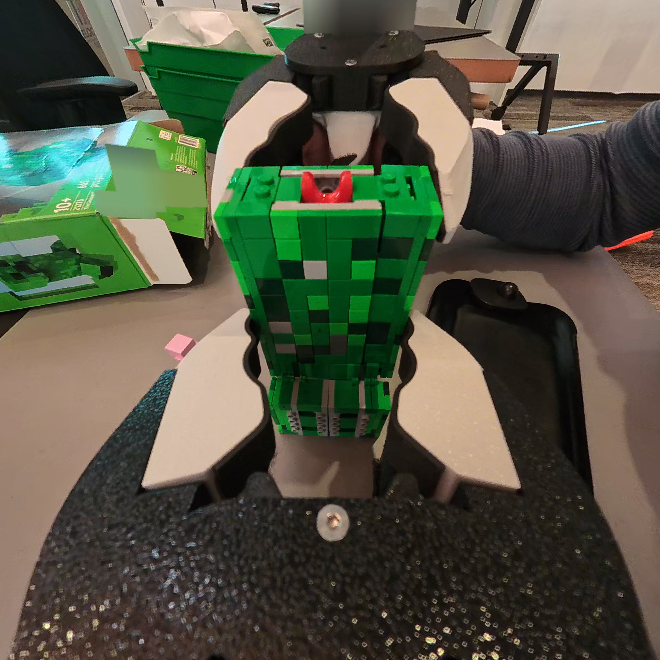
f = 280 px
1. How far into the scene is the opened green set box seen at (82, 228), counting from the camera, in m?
About 0.210 metres from the camera.
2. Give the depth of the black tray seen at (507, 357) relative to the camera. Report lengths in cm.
Its depth is about 20.7 centimetres.
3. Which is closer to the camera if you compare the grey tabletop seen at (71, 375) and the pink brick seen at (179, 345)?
The pink brick, by the look of it.
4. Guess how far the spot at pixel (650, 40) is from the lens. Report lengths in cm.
Estimated at 262.8 centimetres.
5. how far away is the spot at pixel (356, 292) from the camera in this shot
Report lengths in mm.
The depth is 100 millimetres.
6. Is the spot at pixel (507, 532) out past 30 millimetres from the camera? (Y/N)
Y.
